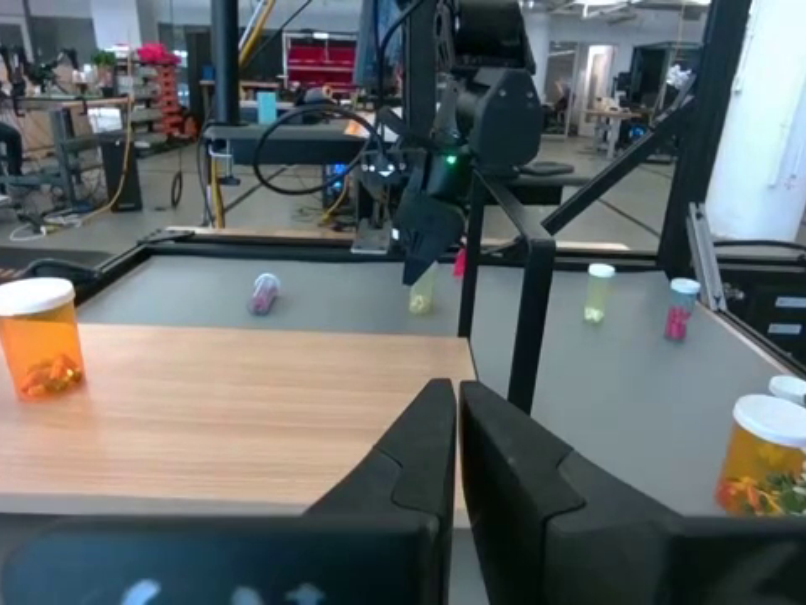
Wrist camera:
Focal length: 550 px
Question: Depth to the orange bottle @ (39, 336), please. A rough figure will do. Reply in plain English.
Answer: The estimated depth of the orange bottle @ (39, 336) from the camera is 34 centimeters.

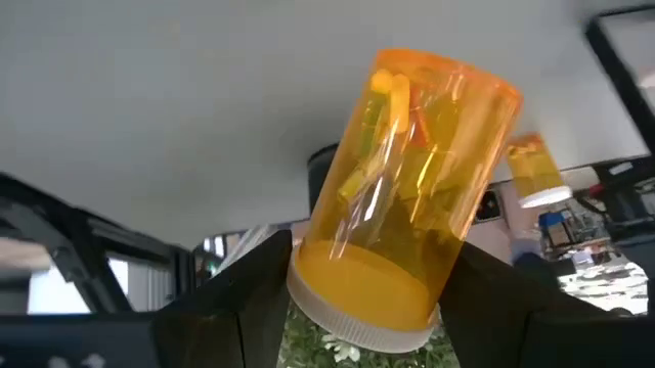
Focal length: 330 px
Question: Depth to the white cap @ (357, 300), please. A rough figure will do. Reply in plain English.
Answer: The estimated depth of the white cap @ (357, 300) from the camera is 7 centimeters.

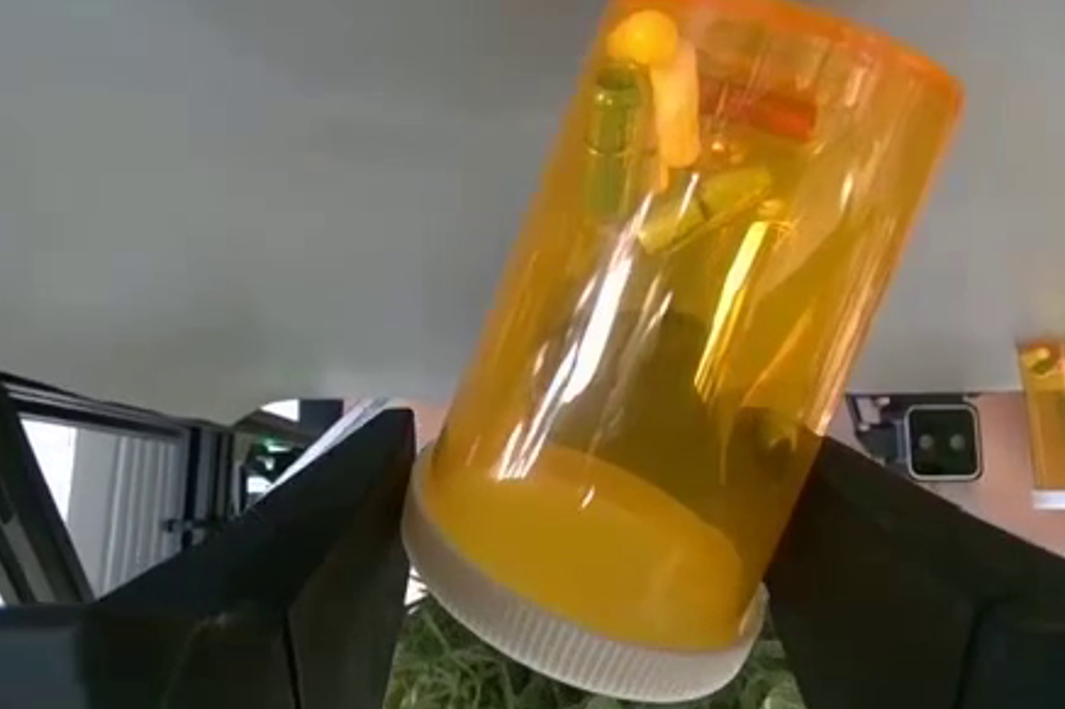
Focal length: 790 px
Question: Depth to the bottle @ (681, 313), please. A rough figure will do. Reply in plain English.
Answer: The estimated depth of the bottle @ (681, 313) from the camera is 8 centimeters.

